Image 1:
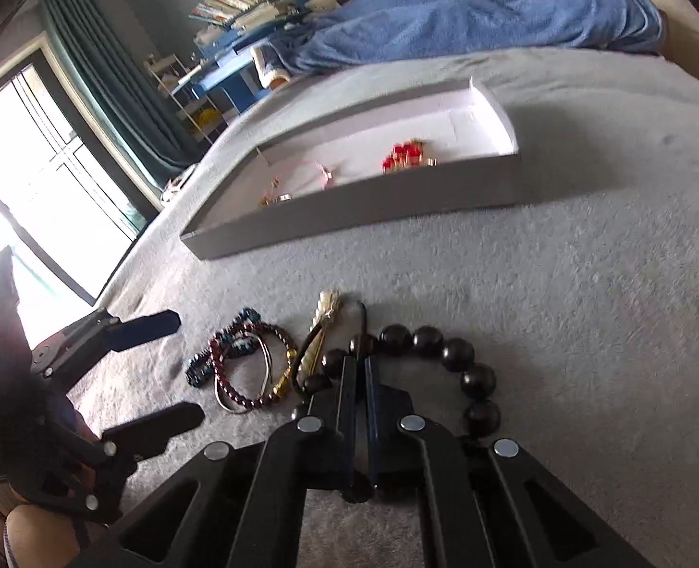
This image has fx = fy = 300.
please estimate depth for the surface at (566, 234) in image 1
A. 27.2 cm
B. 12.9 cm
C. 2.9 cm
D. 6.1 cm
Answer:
B. 12.9 cm
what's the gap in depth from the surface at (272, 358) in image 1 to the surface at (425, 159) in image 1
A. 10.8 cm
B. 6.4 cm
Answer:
B. 6.4 cm
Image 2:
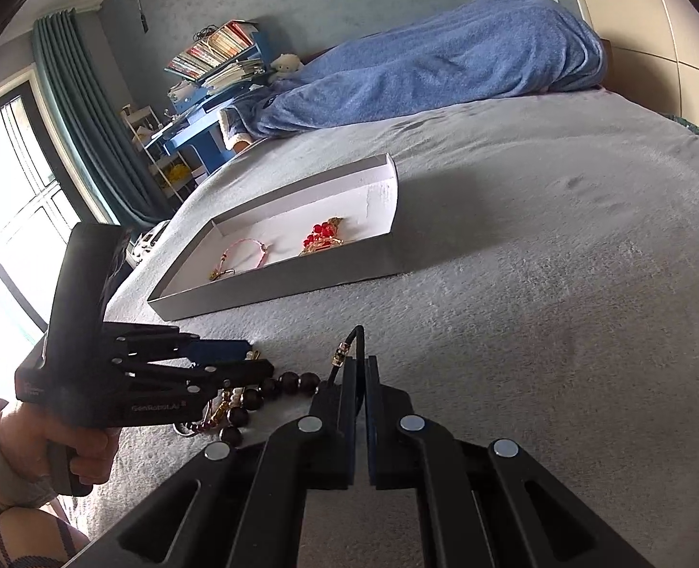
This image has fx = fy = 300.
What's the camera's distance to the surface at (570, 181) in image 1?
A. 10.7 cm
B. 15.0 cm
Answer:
B. 15.0 cm
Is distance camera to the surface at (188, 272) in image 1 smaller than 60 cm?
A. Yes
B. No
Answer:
A. Yes
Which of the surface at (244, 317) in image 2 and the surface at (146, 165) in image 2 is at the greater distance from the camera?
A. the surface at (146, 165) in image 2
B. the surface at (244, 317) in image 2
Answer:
A. the surface at (146, 165) in image 2
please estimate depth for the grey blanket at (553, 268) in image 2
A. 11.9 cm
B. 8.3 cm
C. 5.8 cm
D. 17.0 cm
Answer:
D. 17.0 cm
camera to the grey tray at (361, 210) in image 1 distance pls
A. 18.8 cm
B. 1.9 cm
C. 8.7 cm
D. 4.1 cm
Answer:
A. 18.8 cm
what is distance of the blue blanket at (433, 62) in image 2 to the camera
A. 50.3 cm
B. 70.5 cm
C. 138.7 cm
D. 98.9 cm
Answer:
B. 70.5 cm
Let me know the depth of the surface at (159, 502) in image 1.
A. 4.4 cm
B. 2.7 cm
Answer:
A. 4.4 cm
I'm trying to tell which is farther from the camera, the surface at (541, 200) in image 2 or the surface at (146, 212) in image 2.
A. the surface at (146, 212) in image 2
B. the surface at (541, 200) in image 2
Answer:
A. the surface at (146, 212) in image 2
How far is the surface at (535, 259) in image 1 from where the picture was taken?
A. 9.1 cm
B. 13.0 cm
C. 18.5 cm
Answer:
B. 13.0 cm
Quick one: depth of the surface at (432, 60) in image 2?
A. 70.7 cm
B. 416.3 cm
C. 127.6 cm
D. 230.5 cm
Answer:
A. 70.7 cm
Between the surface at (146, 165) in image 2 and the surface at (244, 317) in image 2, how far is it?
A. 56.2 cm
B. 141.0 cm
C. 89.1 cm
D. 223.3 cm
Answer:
D. 223.3 cm
